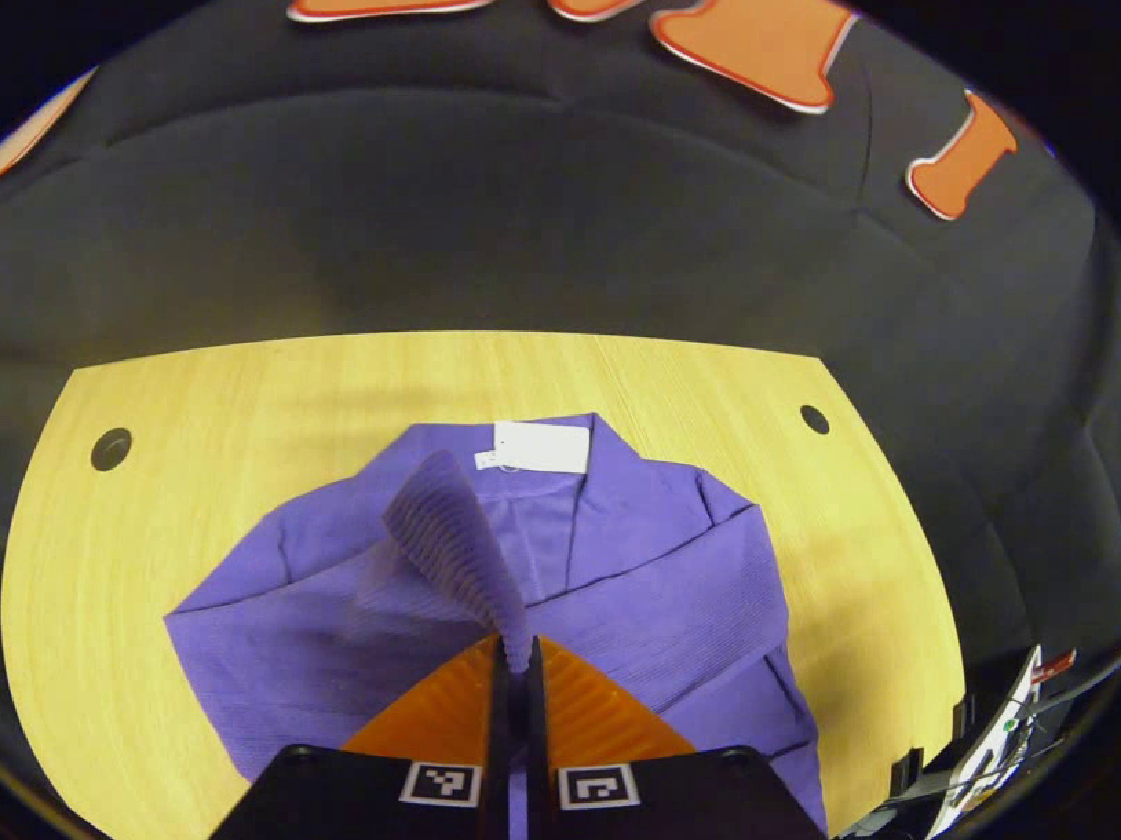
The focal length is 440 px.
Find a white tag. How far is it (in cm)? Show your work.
Position in the image: (535, 448)
Edge pixels: (495, 444), (588, 450)
Apparent size = sqrt((588 - 495)^2 + (450 - 444)^2) = 93 px
Actual size ≈ 9.0 cm
Distance = focal length * actual size / apparent size = 440 * 9.0 / 93 = 42.6 cm
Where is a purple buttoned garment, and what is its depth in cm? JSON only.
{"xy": [375, 623], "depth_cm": 27.0}
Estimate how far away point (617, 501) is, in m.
0.393
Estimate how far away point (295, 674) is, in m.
0.250
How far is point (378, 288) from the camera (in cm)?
39.6
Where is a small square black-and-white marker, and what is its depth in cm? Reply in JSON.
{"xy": [442, 785], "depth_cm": 5.9}
